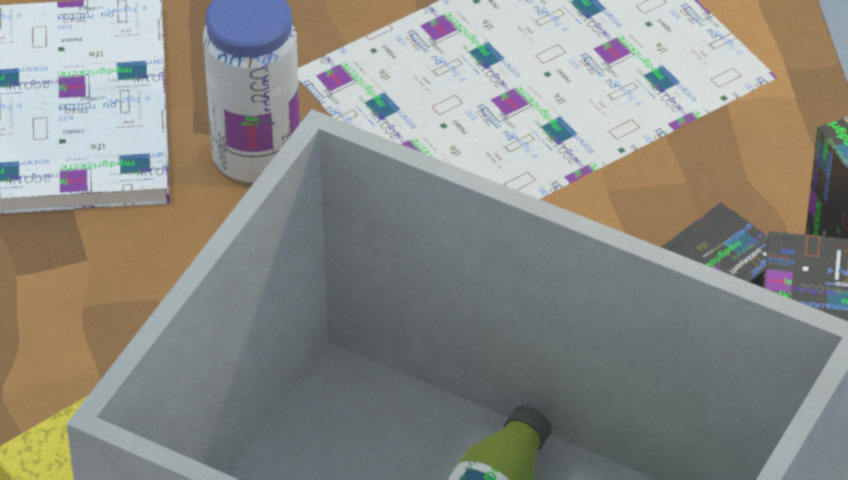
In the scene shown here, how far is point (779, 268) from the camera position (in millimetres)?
2270

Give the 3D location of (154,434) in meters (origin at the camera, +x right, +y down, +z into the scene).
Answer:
(-0.171, 0.124, 2.249)

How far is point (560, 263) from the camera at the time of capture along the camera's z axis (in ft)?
7.489

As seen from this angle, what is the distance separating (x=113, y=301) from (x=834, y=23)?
1.251 meters

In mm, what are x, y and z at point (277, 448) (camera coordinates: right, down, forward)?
(-100, 142, 2412)

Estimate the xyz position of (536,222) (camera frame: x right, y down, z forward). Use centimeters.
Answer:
(7.2, -1.1, 226.6)

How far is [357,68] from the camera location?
8.709 feet

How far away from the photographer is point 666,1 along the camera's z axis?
2700 mm

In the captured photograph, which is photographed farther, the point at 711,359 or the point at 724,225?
the point at 724,225

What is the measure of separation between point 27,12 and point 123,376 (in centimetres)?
57.1

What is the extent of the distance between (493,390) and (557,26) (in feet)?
1.246

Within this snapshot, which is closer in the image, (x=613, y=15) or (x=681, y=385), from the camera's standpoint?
(x=681, y=385)

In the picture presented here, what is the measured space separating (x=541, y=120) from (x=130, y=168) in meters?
0.307

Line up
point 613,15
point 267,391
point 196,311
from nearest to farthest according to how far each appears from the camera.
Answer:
point 196,311 < point 267,391 < point 613,15

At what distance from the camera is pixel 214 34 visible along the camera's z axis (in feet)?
8.125

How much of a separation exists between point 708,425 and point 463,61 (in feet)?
1.480

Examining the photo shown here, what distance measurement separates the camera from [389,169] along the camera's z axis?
90.72 inches

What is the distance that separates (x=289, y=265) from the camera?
7.723ft

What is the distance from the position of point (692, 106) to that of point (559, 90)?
3.93 inches

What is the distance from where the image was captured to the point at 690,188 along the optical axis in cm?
257.3

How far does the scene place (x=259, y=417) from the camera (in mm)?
2408

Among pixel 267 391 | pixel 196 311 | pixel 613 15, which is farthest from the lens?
pixel 613 15
